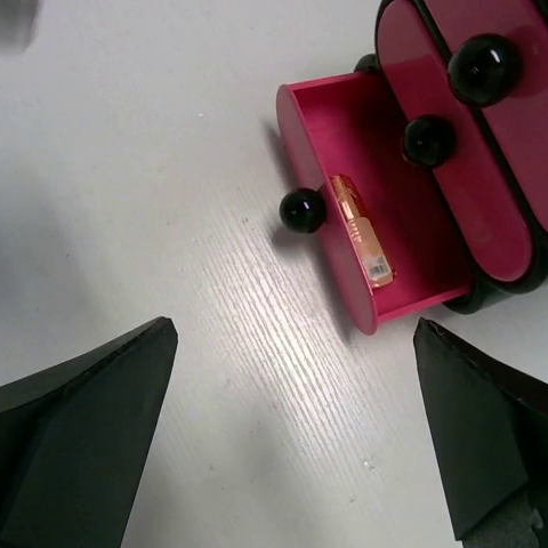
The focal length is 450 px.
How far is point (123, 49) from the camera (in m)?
0.338
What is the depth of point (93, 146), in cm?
31.2
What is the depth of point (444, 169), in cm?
26.5
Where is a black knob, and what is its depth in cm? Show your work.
Pixel: (486, 67)
Edge pixels: (461, 46), (507, 92)
Span in pixels = √((507 - 461)² + (92 - 46)²) = 65 px
Physical span ≈ 2.9 cm
Distance from the camera = focal length × physical span / span in pixels = 450 × 2.9 / 65 = 20.1 cm
